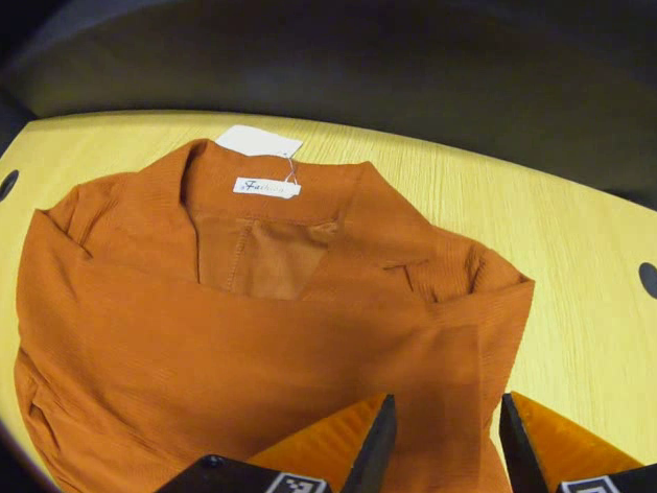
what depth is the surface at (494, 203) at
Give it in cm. 24.4 cm
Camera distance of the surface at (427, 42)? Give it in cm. 17.4 cm
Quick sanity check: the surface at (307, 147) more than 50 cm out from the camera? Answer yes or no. no
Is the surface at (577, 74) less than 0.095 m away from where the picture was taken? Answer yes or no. no
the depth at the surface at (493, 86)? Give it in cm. 18.5 cm
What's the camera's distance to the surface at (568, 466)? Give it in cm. 5.6 cm
